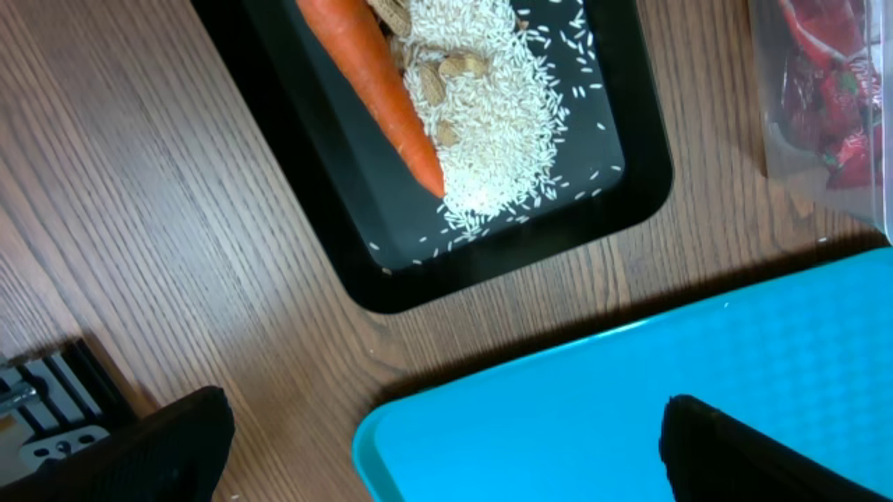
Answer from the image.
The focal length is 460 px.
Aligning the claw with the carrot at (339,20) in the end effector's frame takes 5.2cm left and 7.7cm up.
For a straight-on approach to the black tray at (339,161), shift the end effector 6.4cm left and 0.3cm up.
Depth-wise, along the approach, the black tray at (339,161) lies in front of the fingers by 19.2cm.
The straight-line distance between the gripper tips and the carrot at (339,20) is 19.4cm.
